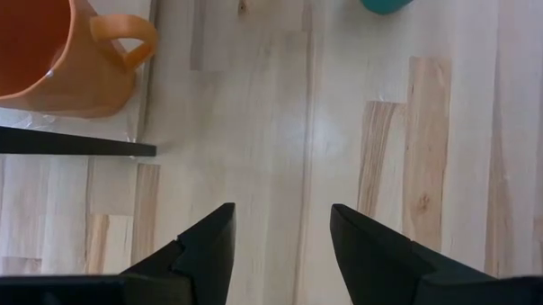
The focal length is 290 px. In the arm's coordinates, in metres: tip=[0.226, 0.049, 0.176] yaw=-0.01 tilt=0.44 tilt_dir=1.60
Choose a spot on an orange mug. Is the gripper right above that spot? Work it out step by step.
Orange mug: at (34, 63)
Going straight down, the gripper lands at: (272, 200)
Gap right in the image ≈ -0.180 m
Gap up in the image ≈ 0.105 m
Image right, in the arm's axes = (cos(yaw), sin(yaw)) = (cos(-0.01), sin(-0.01)) = (1.000, -0.010)
Image up, in the arm's axes = (-sin(yaw), cos(yaw)) = (0.010, 1.000)
Move = gap right · image right + gap up · image up = -0.180 · (1.000, -0.010) + 0.105 · (0.010, 1.000) = (-0.179, 0.107) m
Goal = tip + move = (0.226, 0.049) + (-0.179, 0.107) = (0.047, 0.156) m
Distance to move = √((-0.179)² + 0.107²) = 0.209 m
Lined up (within 0.02 m)? 0.209 ≥ 0.02, so no
